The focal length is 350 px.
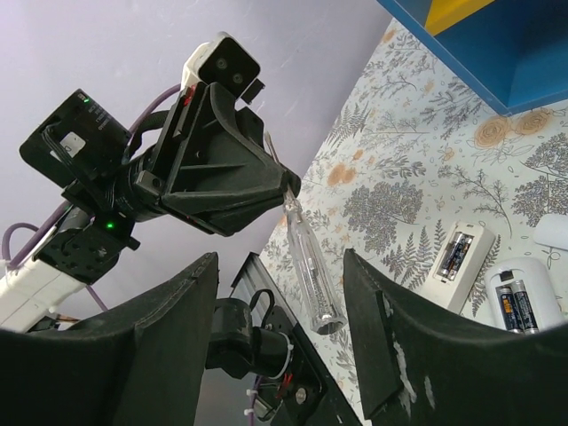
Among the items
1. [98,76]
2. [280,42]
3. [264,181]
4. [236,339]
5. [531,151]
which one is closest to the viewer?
[264,181]

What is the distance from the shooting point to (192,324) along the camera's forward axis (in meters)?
0.106

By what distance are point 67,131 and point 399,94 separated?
47.4 centimetres

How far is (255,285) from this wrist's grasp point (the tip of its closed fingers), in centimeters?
58.0

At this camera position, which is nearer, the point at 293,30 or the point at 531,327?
the point at 531,327

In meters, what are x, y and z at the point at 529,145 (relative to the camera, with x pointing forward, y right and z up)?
(0.329, 0.234, 0.068)

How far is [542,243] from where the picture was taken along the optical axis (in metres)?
0.282

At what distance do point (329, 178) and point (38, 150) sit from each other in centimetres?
45.9

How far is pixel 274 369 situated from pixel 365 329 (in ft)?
1.353

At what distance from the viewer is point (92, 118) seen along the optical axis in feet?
0.870

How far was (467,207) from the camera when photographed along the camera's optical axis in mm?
360

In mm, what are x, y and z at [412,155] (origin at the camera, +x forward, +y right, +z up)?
(466, 171, 82)

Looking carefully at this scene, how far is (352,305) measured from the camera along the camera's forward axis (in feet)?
0.415

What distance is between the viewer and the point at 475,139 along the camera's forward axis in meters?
0.387

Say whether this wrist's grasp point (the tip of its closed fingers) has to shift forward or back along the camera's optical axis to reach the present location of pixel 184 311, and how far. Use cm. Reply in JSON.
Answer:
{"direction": "back", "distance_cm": 5.1}

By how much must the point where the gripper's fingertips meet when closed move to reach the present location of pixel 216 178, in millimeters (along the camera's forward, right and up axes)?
(71, -41, 43)

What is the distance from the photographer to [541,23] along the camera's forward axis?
1.189 ft

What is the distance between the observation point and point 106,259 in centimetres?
32.5

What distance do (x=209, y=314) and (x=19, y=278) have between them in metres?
0.303

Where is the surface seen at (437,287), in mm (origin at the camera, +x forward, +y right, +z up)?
(326, 144, -66)

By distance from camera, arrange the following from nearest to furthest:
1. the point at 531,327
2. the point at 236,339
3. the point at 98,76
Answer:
the point at 531,327 < the point at 236,339 < the point at 98,76

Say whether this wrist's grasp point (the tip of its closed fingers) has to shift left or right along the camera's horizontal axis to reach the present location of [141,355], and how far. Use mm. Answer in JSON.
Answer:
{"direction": "left", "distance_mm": 27}

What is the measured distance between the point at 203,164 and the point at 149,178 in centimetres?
3.6

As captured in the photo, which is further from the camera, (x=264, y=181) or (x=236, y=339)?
(x=236, y=339)

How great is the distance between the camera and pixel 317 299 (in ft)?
0.444

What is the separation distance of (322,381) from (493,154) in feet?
1.073
